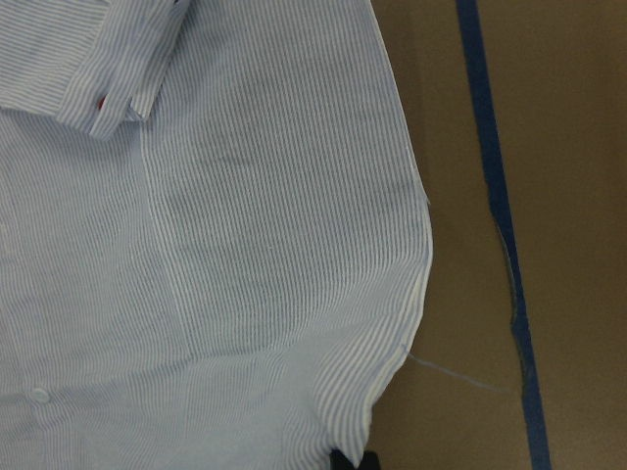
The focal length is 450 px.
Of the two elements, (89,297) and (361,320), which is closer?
(361,320)

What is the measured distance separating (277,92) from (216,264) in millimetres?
103

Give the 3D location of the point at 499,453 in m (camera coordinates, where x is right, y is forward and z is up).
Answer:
(0.102, 0.251, -0.122)

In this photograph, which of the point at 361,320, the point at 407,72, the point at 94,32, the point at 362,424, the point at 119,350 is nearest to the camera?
the point at 362,424

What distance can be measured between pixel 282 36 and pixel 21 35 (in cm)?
15.8

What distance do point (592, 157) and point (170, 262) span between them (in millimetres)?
232

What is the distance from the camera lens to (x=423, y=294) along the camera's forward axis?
224mm

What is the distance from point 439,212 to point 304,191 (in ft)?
0.24

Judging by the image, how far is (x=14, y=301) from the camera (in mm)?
292

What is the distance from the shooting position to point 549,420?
243 millimetres

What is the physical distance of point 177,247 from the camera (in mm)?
264

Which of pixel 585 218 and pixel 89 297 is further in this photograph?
pixel 89 297

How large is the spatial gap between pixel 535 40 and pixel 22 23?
284 millimetres

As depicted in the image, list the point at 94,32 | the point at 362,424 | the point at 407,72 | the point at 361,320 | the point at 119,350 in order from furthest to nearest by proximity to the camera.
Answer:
the point at 119,350
the point at 94,32
the point at 407,72
the point at 361,320
the point at 362,424

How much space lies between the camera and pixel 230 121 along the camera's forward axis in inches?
9.87

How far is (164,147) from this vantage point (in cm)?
26.0

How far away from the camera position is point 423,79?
0.764 ft

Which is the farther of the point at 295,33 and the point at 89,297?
the point at 89,297

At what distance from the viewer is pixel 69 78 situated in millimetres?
252

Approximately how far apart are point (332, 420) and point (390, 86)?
0.16 m

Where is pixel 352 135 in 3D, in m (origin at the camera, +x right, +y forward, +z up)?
(0.020, 0.240, 0.052)

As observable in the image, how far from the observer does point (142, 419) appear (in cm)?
28.4

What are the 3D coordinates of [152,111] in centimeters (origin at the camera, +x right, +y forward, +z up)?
(-9.3, 26.0, 7.0)
